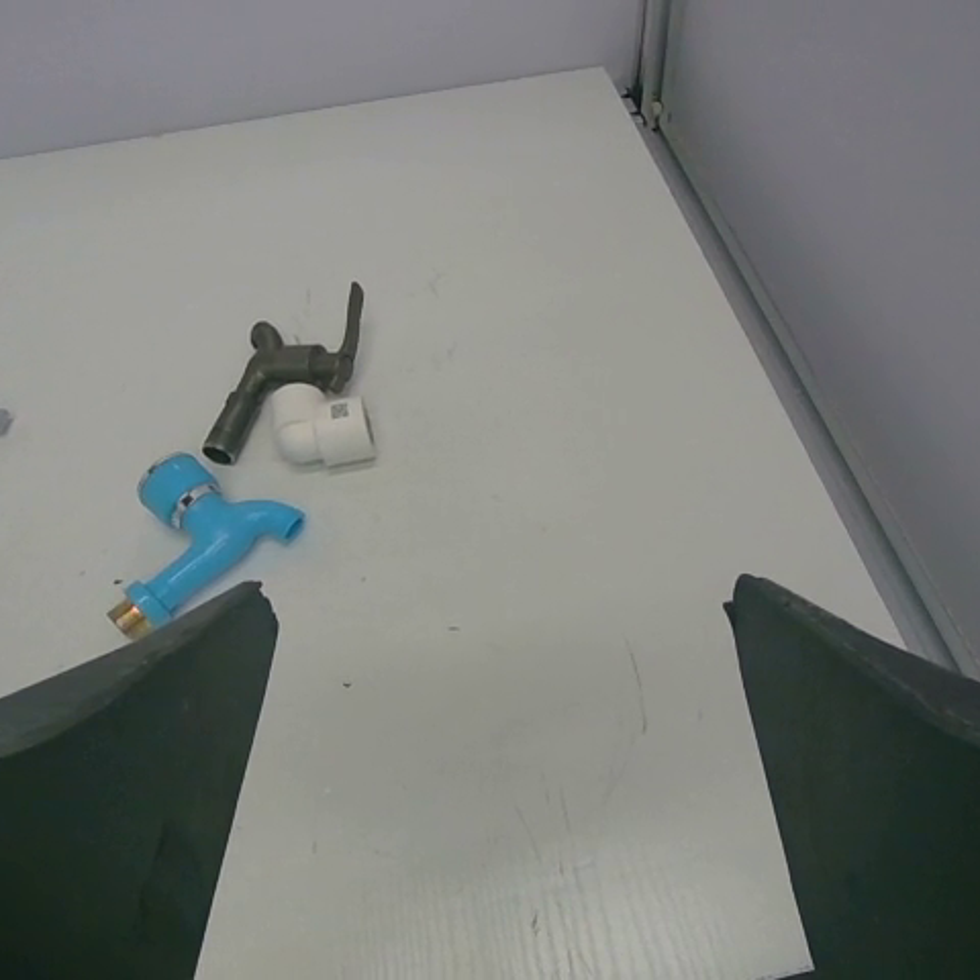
To spot the dark grey-brown faucet at (x=276, y=362) near the beginning of an edge-to-edge sweep of the photo, should the sweep begin at the right or left edge?
(A) right
(B) left
Answer: B
Which side of the dark grey-brown faucet at (x=276, y=362) is its near side to the gripper, right or left, as the camera sees it?
(A) left
(B) right
Answer: B
